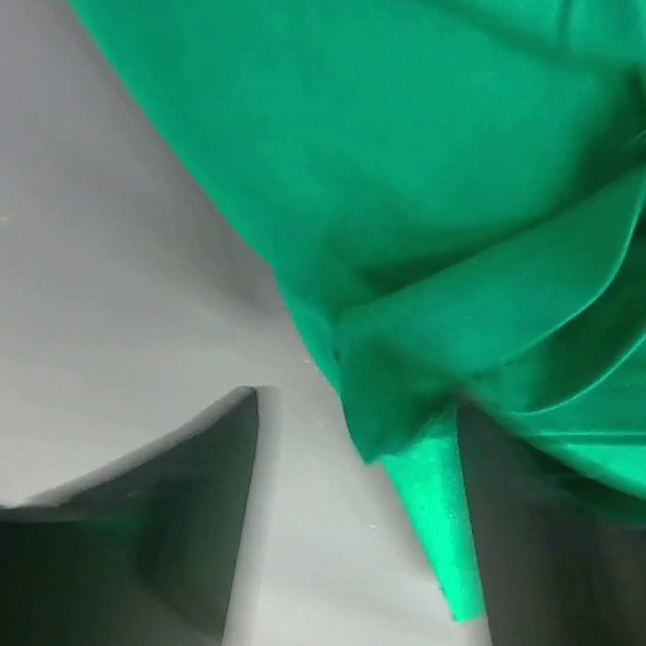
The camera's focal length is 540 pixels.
<question>how far do I still have to push forward to be even with the green cloth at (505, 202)
Report lengths in cm.</question>
<answer>2.6 cm</answer>
